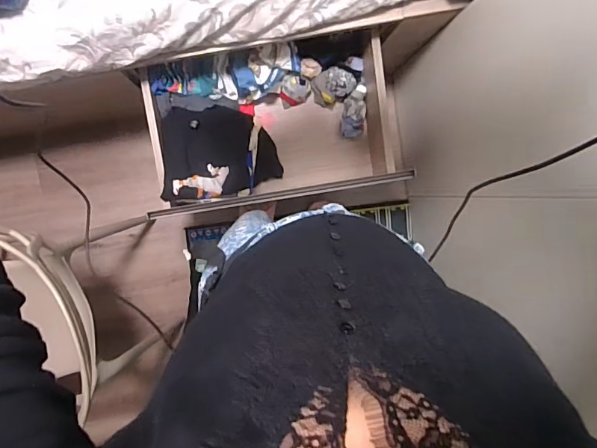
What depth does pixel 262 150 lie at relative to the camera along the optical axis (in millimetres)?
1205

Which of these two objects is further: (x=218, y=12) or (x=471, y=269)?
(x=471, y=269)

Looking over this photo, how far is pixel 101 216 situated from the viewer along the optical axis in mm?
1577

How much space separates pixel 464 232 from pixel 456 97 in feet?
1.217

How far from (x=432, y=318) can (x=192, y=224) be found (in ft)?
4.461

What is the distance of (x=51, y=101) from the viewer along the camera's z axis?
1.444m

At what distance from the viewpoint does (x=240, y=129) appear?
109.7 cm

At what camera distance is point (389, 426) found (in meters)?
0.210

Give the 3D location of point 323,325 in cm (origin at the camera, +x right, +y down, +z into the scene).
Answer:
(1.5, 6.4, 27.1)

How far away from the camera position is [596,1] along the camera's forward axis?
695mm

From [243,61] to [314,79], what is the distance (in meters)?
0.206

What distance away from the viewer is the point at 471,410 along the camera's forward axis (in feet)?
0.711

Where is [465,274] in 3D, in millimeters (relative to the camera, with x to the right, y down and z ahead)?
(377, 118, 1027)

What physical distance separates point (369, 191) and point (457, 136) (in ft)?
1.343

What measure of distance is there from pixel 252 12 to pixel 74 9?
355 millimetres

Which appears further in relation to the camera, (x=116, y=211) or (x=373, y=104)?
(x=116, y=211)

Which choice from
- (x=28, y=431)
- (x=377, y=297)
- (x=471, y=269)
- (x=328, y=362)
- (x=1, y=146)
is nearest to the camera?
(x=28, y=431)

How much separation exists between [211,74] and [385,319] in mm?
995

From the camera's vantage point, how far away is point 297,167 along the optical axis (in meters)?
1.237

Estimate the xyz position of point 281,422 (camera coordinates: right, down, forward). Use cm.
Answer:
(-0.9, 9.8, 20.7)

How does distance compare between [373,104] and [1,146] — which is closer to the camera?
[373,104]

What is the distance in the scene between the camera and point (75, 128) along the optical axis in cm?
153.0

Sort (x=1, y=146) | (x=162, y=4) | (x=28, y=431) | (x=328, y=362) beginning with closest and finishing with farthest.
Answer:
(x=28, y=431) → (x=328, y=362) → (x=162, y=4) → (x=1, y=146)
